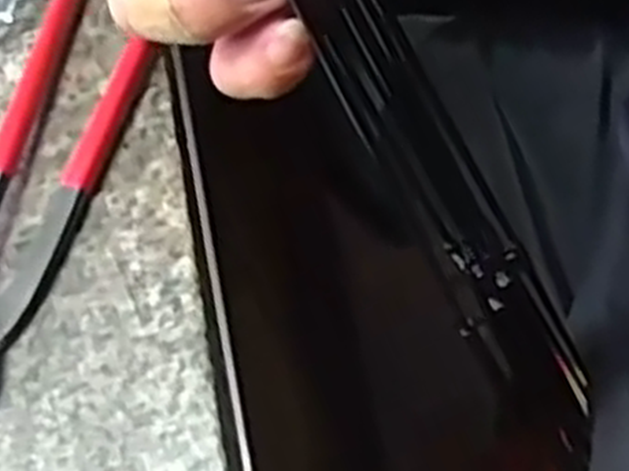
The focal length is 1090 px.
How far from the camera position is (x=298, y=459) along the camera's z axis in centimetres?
75.1

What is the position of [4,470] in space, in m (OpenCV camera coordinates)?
(-0.111, 0.084, 0.402)

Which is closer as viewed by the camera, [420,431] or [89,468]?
[89,468]

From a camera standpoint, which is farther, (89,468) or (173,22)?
(89,468)

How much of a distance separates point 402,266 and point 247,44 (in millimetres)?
518

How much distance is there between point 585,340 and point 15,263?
0.800ft

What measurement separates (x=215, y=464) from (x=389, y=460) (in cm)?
40.2

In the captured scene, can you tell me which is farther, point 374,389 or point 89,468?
point 374,389

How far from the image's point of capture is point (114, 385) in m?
0.408

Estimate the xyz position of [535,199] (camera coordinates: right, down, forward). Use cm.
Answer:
(11.6, -1.9, 57.2)

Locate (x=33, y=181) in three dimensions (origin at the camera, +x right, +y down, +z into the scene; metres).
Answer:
(-0.116, -0.023, 0.456)

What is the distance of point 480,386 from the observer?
0.780 m

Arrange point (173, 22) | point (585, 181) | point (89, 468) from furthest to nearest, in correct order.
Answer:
point (585, 181)
point (89, 468)
point (173, 22)

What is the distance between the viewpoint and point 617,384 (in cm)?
45.8

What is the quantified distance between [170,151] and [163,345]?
8.4 cm

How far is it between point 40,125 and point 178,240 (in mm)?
88

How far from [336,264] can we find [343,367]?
76mm

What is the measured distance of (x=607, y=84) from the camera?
0.609 metres

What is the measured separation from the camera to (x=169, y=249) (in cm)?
42.8

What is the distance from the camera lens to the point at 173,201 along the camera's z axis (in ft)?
1.434

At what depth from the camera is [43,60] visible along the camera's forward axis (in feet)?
1.531

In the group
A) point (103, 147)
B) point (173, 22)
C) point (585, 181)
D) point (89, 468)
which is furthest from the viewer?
point (585, 181)

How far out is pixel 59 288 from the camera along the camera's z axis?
43.1 centimetres
